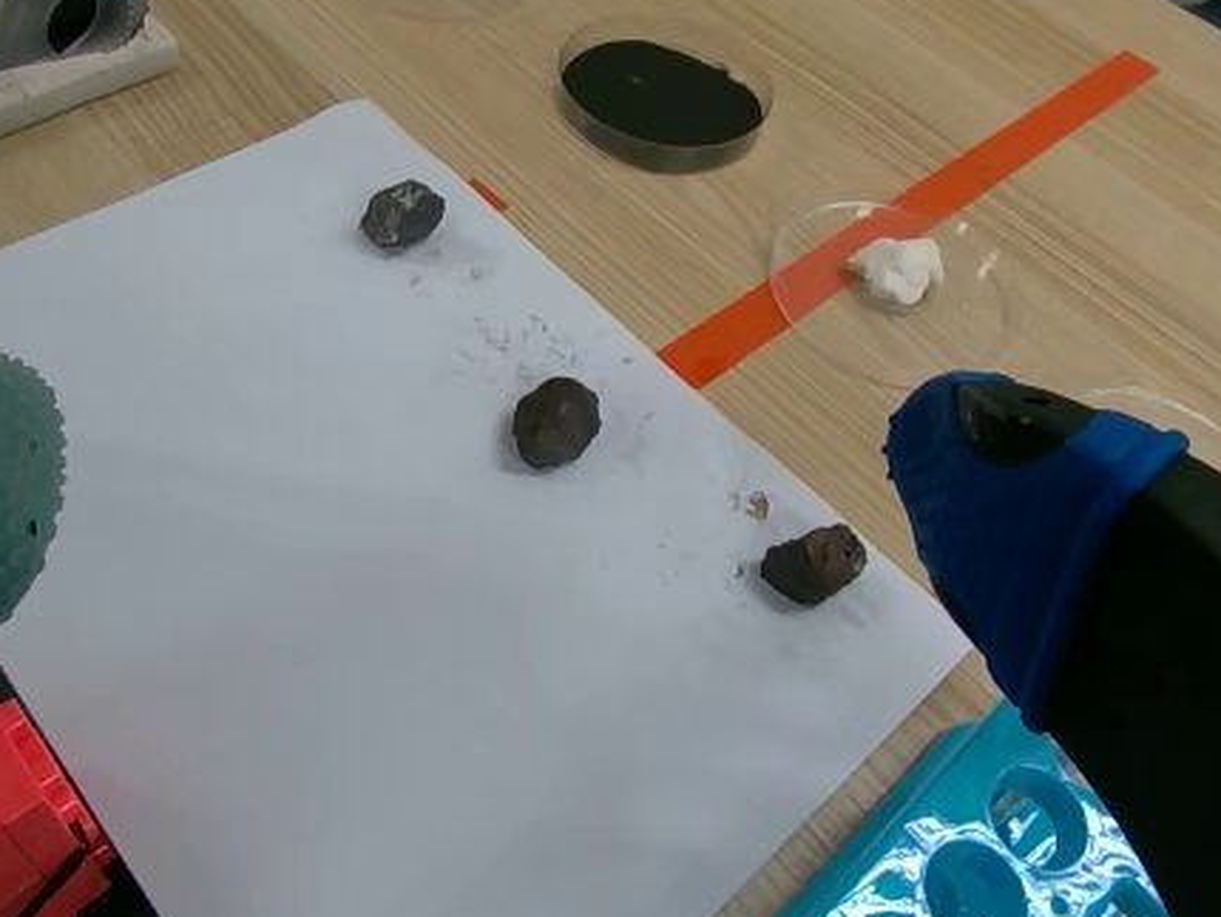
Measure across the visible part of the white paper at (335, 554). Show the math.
Real span ≈ 21.2 cm
Opposite edges: (89, 801), (589, 301)
Span in pixels = √((589 − 89)² + (801 − 301)²) = 707 px
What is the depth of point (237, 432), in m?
0.33
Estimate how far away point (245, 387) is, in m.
0.34
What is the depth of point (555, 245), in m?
0.40
